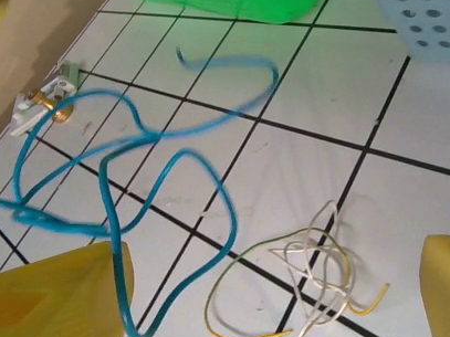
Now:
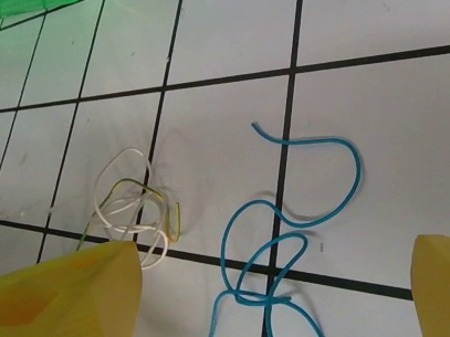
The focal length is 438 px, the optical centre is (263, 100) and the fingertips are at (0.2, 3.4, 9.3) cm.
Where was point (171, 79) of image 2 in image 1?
[377, 143]
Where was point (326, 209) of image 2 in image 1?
out of view
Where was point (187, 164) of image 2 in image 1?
[381, 238]
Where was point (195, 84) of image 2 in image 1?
[405, 160]
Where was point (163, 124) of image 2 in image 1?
[356, 184]
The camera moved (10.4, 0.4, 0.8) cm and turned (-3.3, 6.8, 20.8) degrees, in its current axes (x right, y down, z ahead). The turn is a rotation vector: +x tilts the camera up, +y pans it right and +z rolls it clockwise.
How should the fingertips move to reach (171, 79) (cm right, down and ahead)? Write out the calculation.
Same point in image 1: (377, 143)
Lens distortion: small
Without the rotation = (377, 143) rotated by (3.3, -6.8, -20.8) degrees = (327, 85)
Shift in x = 327 - 171 = 156 px
Pixels from centre = 327 - 263 = 64 px
Depth = (focal length × move right - pixels from centre × move ahead) / shift = (438 × 10.4 - 64 × 0.8) / 156 = (4555.2 - 51.2) / 156 = 4504 / 156 = 28.9 cm
Right of the camera = (x - centre x) × depth / focal length = (171 - 263) × 28.9 / 438 = -6.1 cm
Down from the camera = (y - centre y) × depth / focal length = (79 - 100) × 28.9 / 438 = -1.4 cm
From the fingertips = (right, down, depth) - fingertips = (-6.1, -1.4, 28.9) - (0.2, 3.4, 9.3) = (-6.3, -4.8, 19.6) cm
Between the fingers? no
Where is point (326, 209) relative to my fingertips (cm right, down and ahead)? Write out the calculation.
Same point in image 1: out of view, so can't triangulate
Depth by eye ≈ 19.6 cm
Right of the camera = (x - centre x) × depth / focal length = (326 - 263) × 19.6 / 438 = 2.8 cm
Down from the camera = (y - centre y) × depth / focal length = (209 - 100) × 19.6 / 438 = 4.9 cm
From the fingertips = (right, down, depth) - fingertips = (2.8, 4.9, 19.6) - (0.2, 3.4, 9.3) = (2.6, 1.5, 10.3) cm
Between the fingers? no
